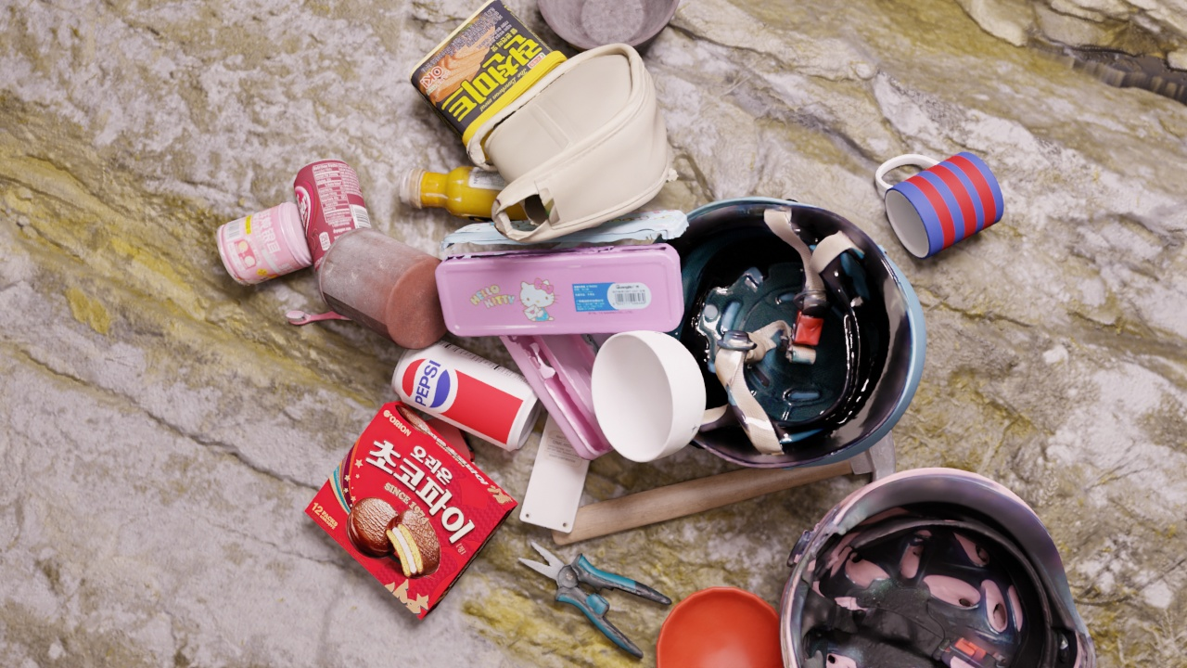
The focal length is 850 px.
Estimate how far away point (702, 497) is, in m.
0.783
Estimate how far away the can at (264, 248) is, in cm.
85.4
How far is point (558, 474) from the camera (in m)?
0.809
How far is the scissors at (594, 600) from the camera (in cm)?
79.7
